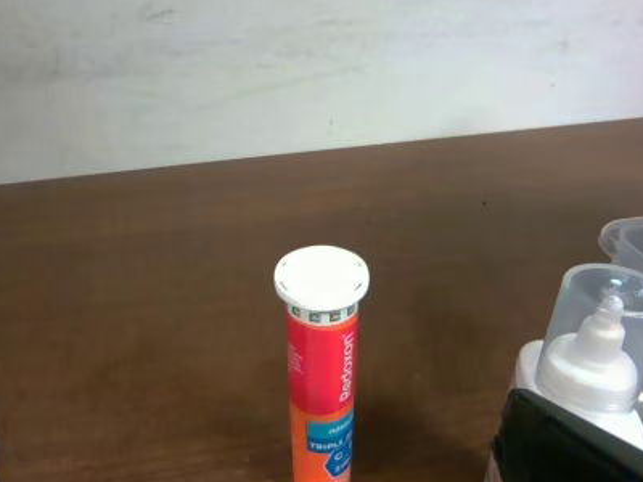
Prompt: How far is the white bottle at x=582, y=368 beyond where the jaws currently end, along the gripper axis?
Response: 76 millimetres

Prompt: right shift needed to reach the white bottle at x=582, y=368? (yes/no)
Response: yes

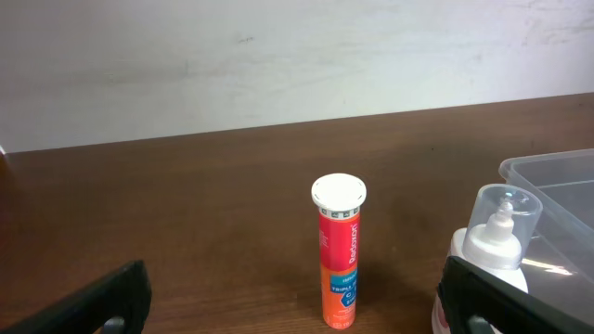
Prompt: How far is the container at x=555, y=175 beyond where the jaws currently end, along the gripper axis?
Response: 166 millimetres

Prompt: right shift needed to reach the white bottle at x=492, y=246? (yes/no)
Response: yes

